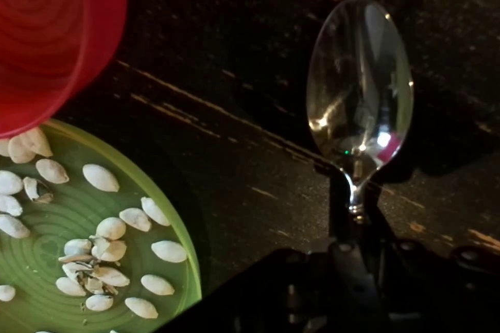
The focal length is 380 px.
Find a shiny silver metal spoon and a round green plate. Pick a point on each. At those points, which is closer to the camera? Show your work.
Shiny silver metal spoon: pixel (360, 87), depth ≈ 14.7 cm
Round green plate: pixel (34, 309), depth ≈ 24.4 cm
Comparison: 14.7 < 24.4
Answer: shiny silver metal spoon
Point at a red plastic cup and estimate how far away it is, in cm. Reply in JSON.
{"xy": [34, 62], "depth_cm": 17.4}
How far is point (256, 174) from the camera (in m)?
0.187
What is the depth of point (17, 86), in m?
0.171
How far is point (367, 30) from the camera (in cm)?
14.2
